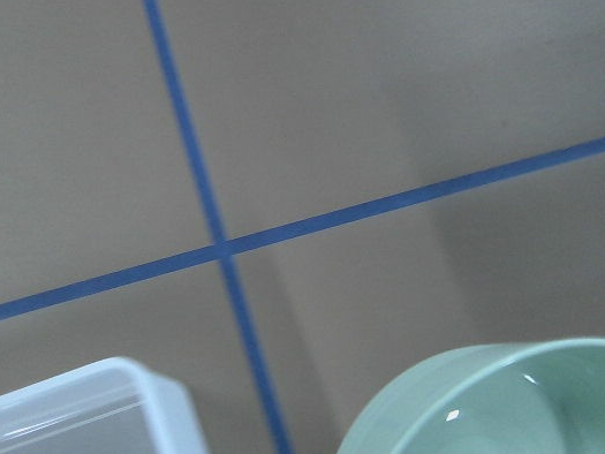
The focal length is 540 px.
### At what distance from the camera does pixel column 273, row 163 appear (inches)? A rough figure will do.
Around 13 in

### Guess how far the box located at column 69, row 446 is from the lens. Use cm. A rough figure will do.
Around 29 cm

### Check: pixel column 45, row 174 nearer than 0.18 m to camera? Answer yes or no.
No

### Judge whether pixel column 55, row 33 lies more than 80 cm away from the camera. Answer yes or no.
No

